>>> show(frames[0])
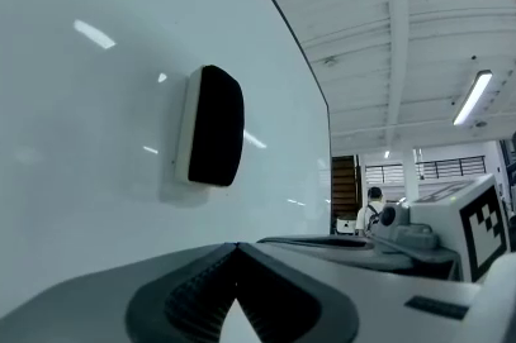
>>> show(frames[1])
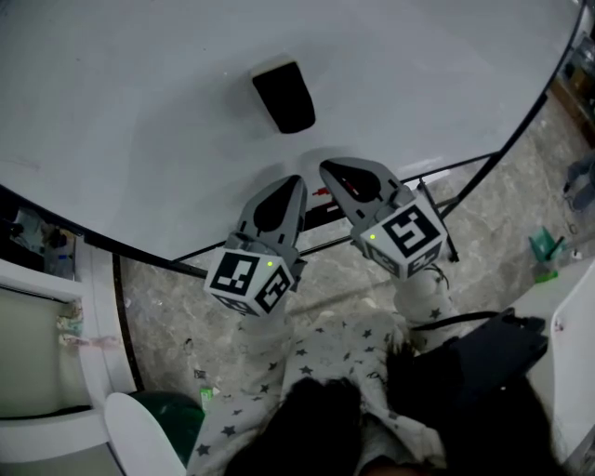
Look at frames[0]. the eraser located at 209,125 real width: 0.061 m
